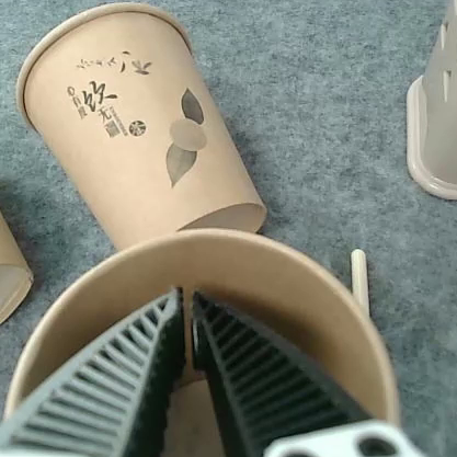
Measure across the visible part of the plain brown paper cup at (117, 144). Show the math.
Actual size ≈ 5.9 cm
Edge pixels: (65, 168), (213, 101)
Size in pixels = √((213 − 65)² + (168 − 101)²) = 162 px
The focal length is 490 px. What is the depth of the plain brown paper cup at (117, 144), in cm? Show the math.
Depth = focal length × actual size ÷ size in pixels = 490 × 5.9 ÷ 162 = 17.8 cm
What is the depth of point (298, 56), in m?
0.26
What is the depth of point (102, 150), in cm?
16.6
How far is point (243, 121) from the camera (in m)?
0.24
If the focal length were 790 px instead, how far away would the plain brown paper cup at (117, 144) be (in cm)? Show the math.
Depth = focal length × actual size ÷ size in pixels = 790 × 5.9 ÷ 162 = 28.8 cm
